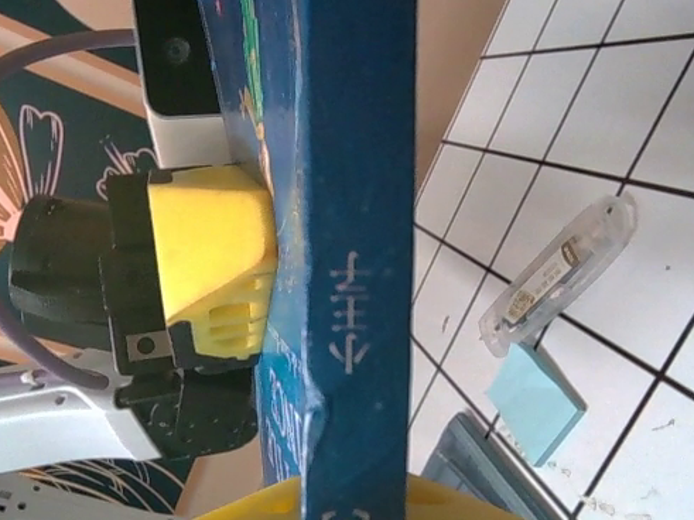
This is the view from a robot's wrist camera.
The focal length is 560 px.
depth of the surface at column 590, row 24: 484 millimeters
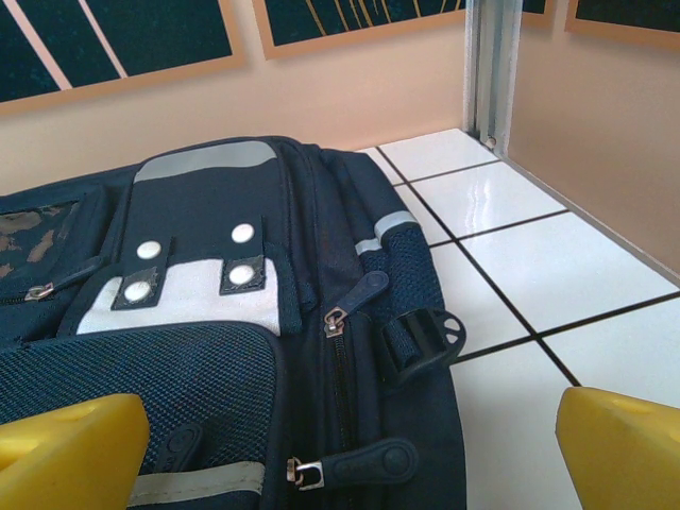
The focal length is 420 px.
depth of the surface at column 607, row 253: 273 millimeters
